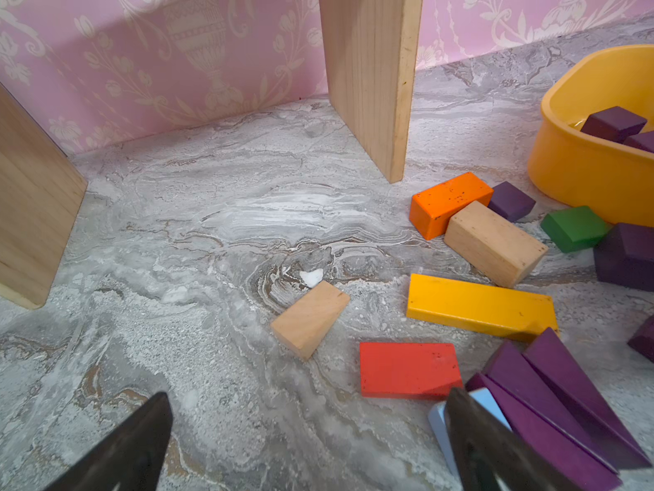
1. to point at the orange block located at <437, 202> how must the gripper move in left right and up down
Report lengths in centimeters. Round it. Answer in JSON. Use signs: + is right and down.
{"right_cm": 11, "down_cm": -1}
2. Determine whether the yellow block located at <506, 313> or the green block located at <575, 228> is closer to the gripper's fingertip. Answer in JSON.
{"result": "yellow block"}
3. To grab the tan block located at <487, 240>, do I steer left or right? Answer in JSON.
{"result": "right"}
4. The orange block located at <437, 202>: still ahead of the fingertips after they advance 7 cm in the direction they face? Answer in JSON.
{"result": true}
5. Report the distance the tan block located at <487, 240> lies ahead of the fingertips along the gripper's heading. Report lengths in centimeters. Round it. Answer in JSON.
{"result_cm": 12}
